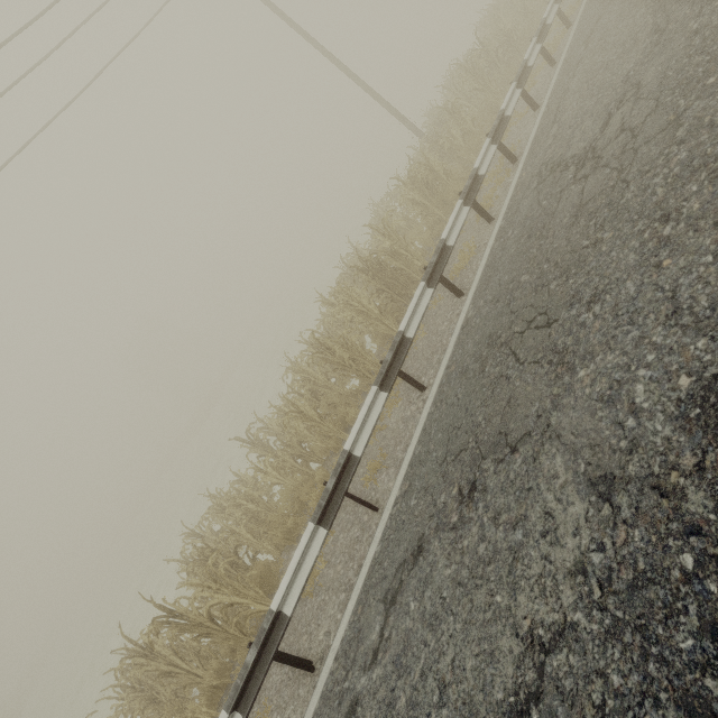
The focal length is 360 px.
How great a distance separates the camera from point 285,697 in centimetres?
466

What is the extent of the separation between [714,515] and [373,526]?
3803mm

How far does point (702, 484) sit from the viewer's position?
2168 mm

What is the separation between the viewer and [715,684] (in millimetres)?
1725

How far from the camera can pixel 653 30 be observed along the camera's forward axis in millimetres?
5703

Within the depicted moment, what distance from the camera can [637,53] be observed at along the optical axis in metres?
5.73

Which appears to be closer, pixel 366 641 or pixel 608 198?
pixel 366 641

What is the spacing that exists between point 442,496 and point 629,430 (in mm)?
1977

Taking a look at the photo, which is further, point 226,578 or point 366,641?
point 226,578

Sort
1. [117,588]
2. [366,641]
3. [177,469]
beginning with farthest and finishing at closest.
[177,469] → [117,588] → [366,641]

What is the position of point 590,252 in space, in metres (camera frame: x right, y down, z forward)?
(2.65, -1.21, 4.11)

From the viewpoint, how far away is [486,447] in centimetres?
384

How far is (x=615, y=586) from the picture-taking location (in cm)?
225

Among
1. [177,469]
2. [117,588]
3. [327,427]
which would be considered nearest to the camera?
[327,427]

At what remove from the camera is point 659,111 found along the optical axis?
4.47 m

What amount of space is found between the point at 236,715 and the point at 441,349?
5387 millimetres

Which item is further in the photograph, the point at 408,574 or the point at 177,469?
the point at 177,469

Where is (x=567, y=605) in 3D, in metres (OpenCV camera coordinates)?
(1.40, 1.65, 2.41)

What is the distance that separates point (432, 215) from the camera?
981 cm
